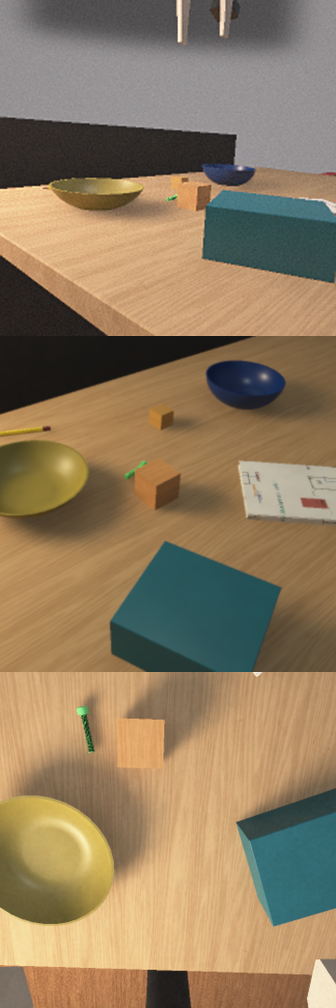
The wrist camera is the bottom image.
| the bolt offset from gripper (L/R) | Left: 3.4 inches. |
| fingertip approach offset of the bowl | 11.7 inches. |
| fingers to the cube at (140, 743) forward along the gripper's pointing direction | 10.2 inches. |
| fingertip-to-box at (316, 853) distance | 11.9 inches. |
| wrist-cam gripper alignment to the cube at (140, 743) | Left: 0.9 inches; up: 1.4 inches. |
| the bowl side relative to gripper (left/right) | Left. |
